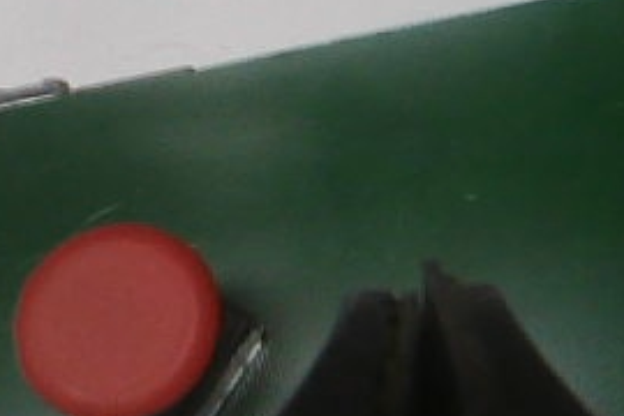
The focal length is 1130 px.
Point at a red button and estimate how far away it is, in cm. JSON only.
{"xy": [119, 317], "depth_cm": 21.7}
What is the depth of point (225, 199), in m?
0.299
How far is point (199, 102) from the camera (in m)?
0.307
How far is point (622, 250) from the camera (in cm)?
29.7
